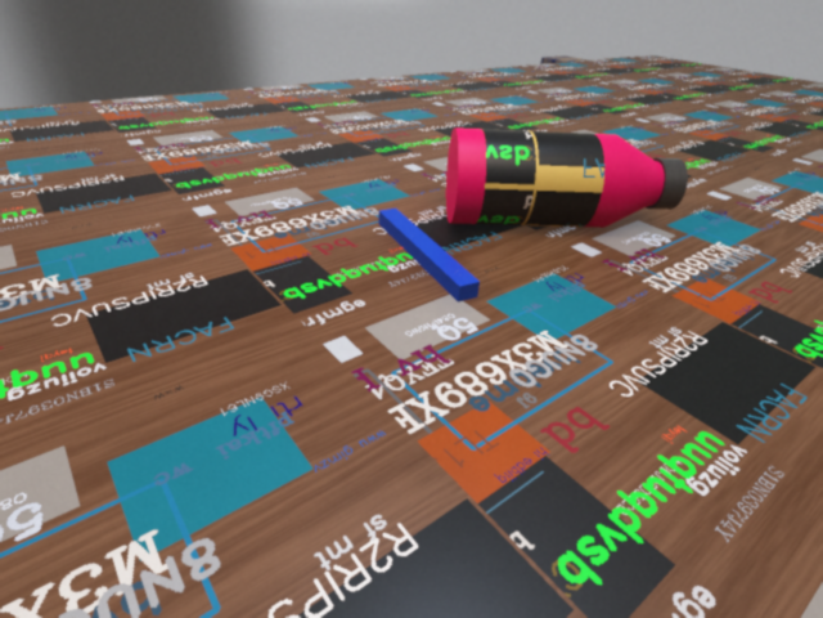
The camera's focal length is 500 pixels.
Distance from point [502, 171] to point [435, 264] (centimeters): 6.9
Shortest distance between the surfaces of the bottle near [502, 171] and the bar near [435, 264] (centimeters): 2.3
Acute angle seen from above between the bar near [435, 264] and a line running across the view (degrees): 63
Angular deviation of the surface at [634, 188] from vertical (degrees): 10
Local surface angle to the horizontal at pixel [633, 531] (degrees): 0
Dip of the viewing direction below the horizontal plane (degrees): 34
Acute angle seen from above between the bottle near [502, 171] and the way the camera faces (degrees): 86
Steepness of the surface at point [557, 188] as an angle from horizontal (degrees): 80
